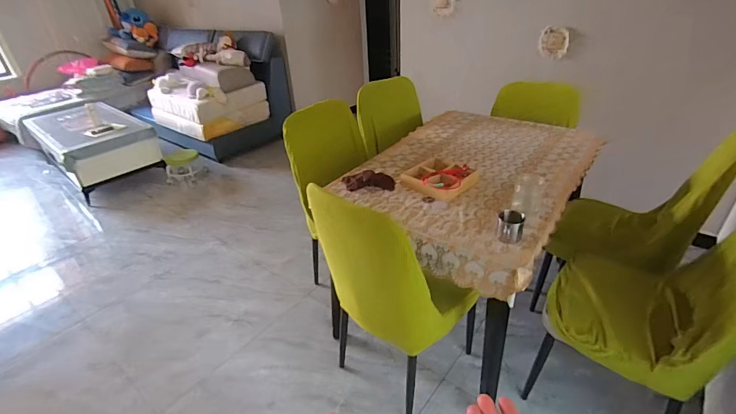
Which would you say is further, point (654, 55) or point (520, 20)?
point (520, 20)

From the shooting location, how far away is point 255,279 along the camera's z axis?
83.59 inches

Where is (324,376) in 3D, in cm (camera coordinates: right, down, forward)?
(-18.5, 71.3, 160.7)

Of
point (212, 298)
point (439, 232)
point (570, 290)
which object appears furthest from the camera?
point (212, 298)

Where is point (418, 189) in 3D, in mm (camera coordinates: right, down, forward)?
(184, -64, 1373)

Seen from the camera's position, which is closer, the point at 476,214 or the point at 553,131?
the point at 476,214

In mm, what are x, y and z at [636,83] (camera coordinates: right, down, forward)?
(1534, -707, 2174)

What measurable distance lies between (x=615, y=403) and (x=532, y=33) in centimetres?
205.9

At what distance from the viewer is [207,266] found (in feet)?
7.386

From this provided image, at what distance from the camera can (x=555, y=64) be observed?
2400mm

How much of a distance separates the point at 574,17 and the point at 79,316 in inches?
124.79

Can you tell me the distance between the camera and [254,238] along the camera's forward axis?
2.468m

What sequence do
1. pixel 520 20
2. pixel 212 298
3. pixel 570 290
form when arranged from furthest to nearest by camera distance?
pixel 520 20 > pixel 212 298 > pixel 570 290

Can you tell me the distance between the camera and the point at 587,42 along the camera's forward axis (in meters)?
2.224

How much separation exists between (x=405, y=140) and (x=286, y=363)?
1.159m

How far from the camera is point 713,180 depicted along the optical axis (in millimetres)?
1191

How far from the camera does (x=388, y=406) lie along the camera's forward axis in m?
1.491

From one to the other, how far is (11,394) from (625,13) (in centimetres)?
349.9

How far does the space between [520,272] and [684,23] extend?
1797mm

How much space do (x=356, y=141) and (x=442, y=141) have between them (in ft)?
1.395

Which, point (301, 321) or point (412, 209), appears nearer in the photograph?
point (412, 209)

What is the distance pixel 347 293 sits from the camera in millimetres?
1308

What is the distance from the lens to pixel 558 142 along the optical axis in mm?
1685
